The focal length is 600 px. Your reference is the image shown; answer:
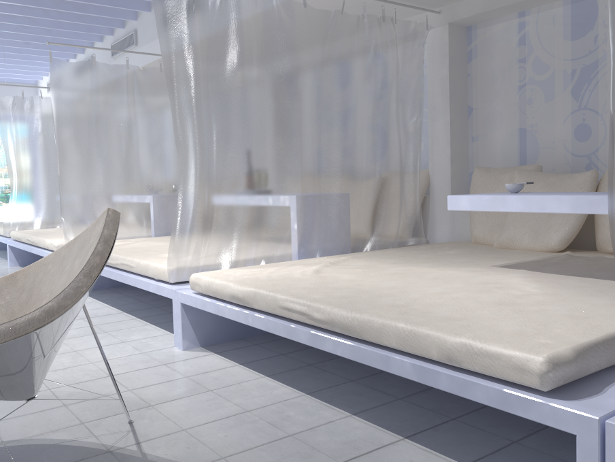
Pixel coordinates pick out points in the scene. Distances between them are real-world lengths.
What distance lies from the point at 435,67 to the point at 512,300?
2.59 metres

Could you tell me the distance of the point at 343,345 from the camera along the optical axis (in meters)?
1.99

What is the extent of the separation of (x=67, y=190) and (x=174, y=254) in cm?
222

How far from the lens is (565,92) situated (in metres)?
3.64

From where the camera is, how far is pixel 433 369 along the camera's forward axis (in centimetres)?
168

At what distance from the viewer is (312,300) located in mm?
2187

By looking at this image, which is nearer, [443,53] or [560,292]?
[560,292]

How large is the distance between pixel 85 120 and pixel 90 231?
3.15 metres

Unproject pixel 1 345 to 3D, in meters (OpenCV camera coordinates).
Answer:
(-0.76, 0.28, 1.53)

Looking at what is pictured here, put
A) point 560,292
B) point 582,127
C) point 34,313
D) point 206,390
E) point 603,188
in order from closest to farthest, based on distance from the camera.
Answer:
point 34,313
point 560,292
point 206,390
point 603,188
point 582,127

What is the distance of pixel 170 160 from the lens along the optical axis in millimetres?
5348

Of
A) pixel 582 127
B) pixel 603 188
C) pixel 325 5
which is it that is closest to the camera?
pixel 603 188

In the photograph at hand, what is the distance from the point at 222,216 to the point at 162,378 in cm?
95

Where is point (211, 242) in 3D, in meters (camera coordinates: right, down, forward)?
(-0.51, 0.06, 3.20)

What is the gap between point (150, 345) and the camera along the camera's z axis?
318cm

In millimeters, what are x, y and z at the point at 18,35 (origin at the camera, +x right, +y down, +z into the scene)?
(-3144, -2126, 6568)

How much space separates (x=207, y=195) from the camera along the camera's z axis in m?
3.16

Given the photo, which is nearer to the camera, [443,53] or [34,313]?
[34,313]

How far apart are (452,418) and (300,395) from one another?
1.96 ft

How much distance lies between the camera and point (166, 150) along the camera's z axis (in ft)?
17.4

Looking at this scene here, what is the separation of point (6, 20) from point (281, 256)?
14.1 feet

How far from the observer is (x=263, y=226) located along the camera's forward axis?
3393 mm

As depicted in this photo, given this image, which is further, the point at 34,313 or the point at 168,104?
the point at 168,104
